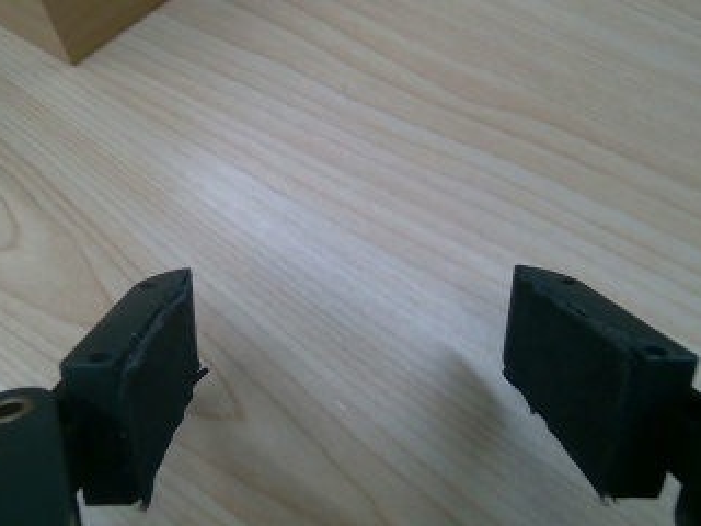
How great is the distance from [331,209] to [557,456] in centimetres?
8.1

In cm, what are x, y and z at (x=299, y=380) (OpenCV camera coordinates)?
(-1.2, 2.7, 10.9)

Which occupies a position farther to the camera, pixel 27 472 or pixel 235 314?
pixel 235 314

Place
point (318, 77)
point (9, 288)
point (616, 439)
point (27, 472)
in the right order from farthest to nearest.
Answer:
point (318, 77) > point (9, 288) > point (616, 439) > point (27, 472)

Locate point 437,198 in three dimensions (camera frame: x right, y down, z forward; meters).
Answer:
(0.024, -0.018, 0.139)

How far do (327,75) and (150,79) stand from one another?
0.059 meters

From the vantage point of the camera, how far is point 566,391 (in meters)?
0.079

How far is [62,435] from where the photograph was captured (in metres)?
0.057

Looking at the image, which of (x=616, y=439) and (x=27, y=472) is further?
(x=616, y=439)

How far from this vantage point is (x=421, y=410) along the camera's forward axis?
0.109m

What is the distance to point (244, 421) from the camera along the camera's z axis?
10.3 cm

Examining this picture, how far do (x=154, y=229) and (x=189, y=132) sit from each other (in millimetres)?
36

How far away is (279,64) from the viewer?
161mm

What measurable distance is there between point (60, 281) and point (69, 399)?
68 mm

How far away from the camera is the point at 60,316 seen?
110mm

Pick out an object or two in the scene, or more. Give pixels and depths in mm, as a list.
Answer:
- tea box (62, 25): 141 mm

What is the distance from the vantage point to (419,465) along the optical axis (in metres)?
0.103

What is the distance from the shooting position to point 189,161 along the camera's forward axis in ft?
0.450
